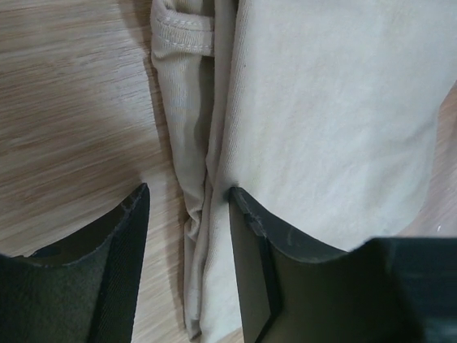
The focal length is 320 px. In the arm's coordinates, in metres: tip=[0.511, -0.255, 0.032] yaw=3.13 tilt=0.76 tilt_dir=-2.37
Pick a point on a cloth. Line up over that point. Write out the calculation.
Cloth: at (308, 70)
Going straight down, the gripper lands at: (183, 183)
Gap right in the picture ~ 0.066 m
Gap up in the picture ~ 0.050 m
Picture right, in the arm's axes = (cos(yaw), sin(yaw)) = (cos(3.13), sin(3.13)) = (-1.000, 0.012)
Picture up, in the arm's axes = (-sin(yaw), cos(yaw)) = (-0.012, -1.000)
Move = gap right * picture right + gap up * picture up = 0.066 * (-1.000, 0.012) + 0.050 * (-0.012, -1.000) = (-0.067, -0.049) m
Goal = tip + move = (0.511, -0.255) + (-0.067, -0.049) = (0.444, -0.304) m
Length of the move = sqrt((-0.067)**2 + (-0.049)**2) = 0.083 m
Lined up to begin with (within 0.02 m)? 0.083 >= 0.02, so no
